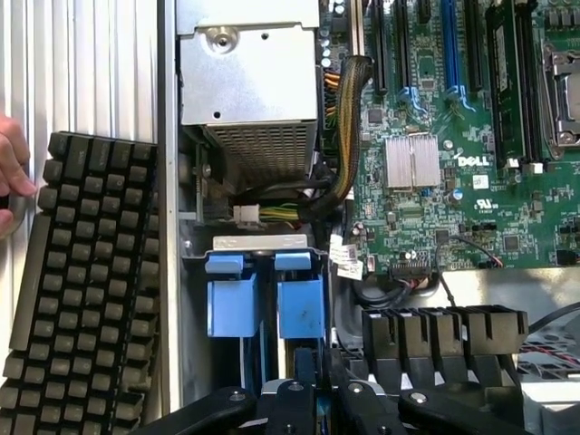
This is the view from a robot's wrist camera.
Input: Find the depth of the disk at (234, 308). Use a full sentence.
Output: As far as I can tell, the disk at (234, 308) is 168 millimetres from the camera.
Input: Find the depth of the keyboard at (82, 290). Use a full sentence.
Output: As far as I can tell, the keyboard at (82, 290) is 301 millimetres from the camera.
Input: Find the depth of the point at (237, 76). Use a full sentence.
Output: As far as I can tell, the point at (237, 76) is 166 millimetres from the camera.
